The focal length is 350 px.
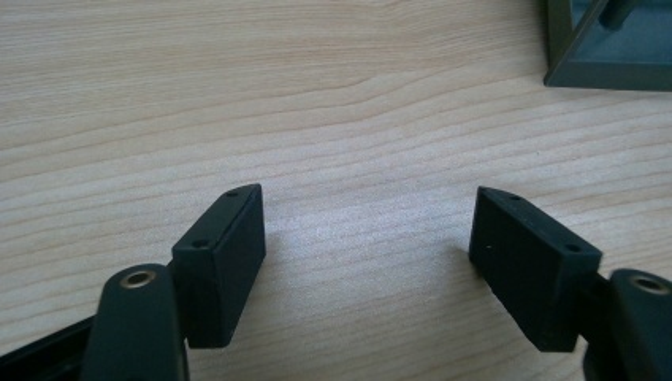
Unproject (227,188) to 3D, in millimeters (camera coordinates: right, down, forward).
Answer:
(-39, -1, 123)

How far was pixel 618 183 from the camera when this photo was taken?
12.6 centimetres

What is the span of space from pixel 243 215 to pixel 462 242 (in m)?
0.073

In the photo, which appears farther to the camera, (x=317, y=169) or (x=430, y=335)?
(x=317, y=169)

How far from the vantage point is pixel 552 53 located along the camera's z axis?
0.149 m

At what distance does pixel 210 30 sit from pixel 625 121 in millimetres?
184

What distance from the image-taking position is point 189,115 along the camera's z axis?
0.137 meters

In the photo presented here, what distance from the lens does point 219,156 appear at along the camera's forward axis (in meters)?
0.129

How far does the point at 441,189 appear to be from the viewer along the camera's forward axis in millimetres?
124

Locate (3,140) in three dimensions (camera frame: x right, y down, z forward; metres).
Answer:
(-0.126, -0.019, 0.130)

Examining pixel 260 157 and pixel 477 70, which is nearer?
pixel 260 157

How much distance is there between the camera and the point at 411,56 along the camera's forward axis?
0.506ft

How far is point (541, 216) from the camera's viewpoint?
2.96 inches

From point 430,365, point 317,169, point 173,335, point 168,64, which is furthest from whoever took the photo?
point 168,64

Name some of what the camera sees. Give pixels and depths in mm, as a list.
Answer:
- basket [609,48]: 135 mm

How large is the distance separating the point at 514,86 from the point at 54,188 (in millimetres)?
184

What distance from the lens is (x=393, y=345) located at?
99 millimetres

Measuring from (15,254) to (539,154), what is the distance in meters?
0.186
